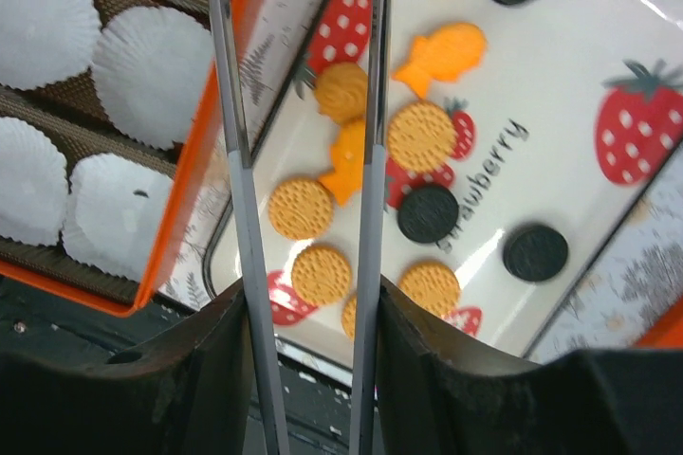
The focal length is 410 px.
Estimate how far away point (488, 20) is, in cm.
27.8
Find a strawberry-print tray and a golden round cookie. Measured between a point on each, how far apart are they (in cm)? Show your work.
Strawberry-print tray: pixel (576, 104), depth: about 29.1 cm
Golden round cookie: pixel (422, 136), depth: about 29.0 cm
Offset in the image plane: about 11.3 cm
Depth offset = 29.1 - 29.0 = 0.1 cm
Straight-line distance = sqrt(offset in the image plane^2 + depth offset^2) = sqrt(11.3^2 + 0.1^2) = 11.3 cm
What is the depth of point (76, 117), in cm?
27.7
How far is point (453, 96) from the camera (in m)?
0.292
